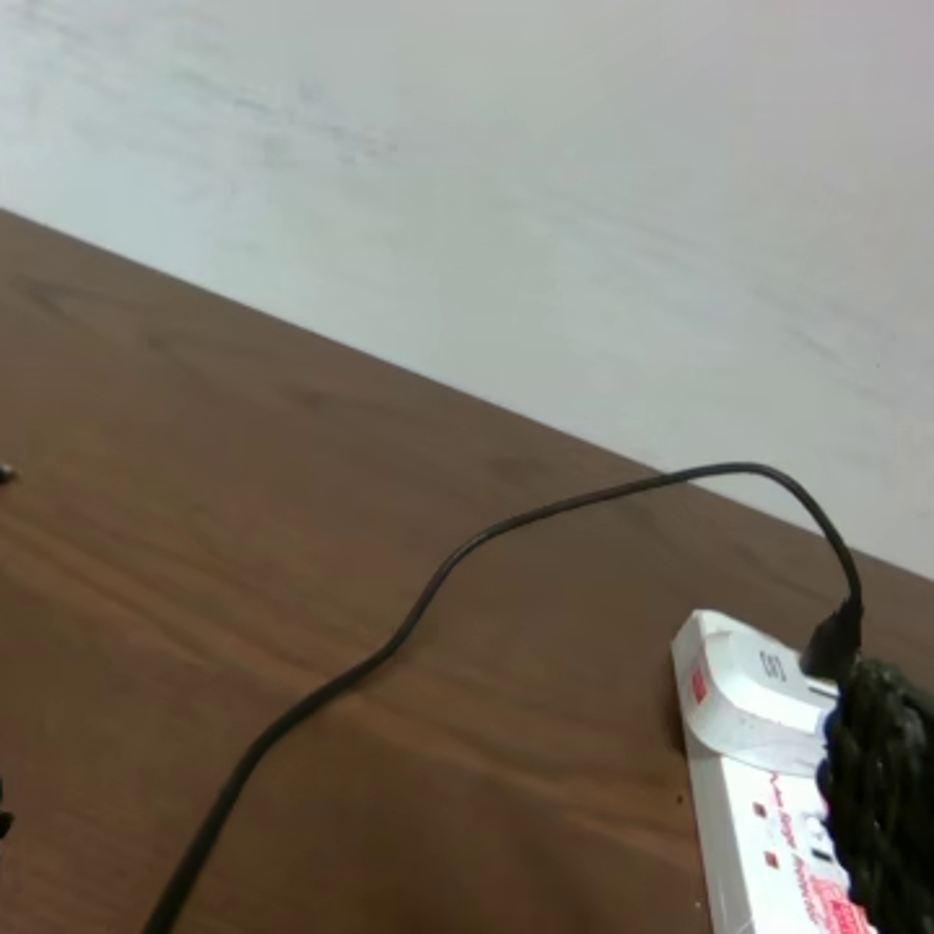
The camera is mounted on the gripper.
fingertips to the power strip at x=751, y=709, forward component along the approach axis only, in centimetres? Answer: 18.3 centimetres
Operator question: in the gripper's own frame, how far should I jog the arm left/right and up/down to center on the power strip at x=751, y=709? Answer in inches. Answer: right by 5.4 inches, then down by 5.8 inches
